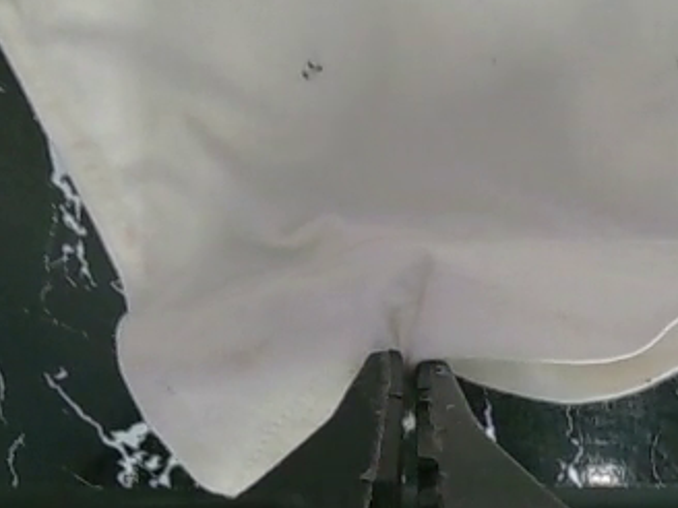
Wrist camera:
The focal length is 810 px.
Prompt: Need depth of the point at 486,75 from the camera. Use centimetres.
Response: 29.0 centimetres.

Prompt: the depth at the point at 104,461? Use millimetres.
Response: 394 millimetres.

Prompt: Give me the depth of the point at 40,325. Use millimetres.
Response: 367 millimetres.

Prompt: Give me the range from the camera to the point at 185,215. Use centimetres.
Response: 33.5 centimetres.

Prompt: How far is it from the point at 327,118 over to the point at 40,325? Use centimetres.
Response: 16.2 centimetres.

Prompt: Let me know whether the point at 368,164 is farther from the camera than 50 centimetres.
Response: No.

